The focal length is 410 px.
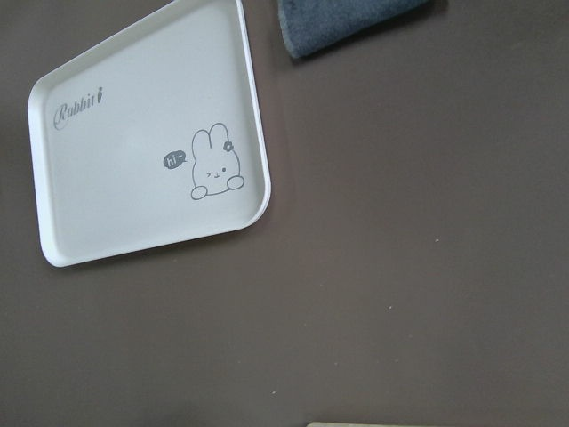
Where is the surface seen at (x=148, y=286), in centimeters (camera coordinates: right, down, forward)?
(-13.7, 7.5, 41.2)

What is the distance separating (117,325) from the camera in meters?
0.430

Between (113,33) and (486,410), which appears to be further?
(113,33)

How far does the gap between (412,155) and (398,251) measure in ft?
0.235

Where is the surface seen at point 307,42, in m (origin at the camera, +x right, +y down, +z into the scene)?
(0.017, -0.136, 0.330)

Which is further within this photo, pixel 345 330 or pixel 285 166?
pixel 285 166

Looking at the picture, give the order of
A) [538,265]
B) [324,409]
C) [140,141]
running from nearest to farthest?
[538,265] < [324,409] < [140,141]

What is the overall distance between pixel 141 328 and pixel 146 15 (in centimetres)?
32.1

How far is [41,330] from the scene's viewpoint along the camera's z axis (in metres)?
0.484

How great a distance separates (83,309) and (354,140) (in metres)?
0.347

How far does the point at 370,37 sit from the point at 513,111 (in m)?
0.118

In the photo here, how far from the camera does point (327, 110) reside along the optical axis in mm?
331

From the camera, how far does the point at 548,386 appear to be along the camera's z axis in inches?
10.35

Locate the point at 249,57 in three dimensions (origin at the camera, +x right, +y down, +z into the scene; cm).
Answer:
(-3.2, -13.5, 35.9)

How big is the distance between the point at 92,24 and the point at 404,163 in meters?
0.381

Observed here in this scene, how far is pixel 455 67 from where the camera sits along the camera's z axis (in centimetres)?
29.1

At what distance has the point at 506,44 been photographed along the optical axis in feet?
0.911

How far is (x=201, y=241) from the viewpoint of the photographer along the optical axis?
38.4 centimetres

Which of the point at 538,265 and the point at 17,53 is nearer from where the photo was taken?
the point at 538,265

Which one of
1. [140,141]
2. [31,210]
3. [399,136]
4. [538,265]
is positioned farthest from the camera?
[31,210]

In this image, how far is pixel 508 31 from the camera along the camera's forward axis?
277 millimetres

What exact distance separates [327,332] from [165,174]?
21.4 centimetres

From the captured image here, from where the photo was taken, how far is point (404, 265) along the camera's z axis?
30.4cm
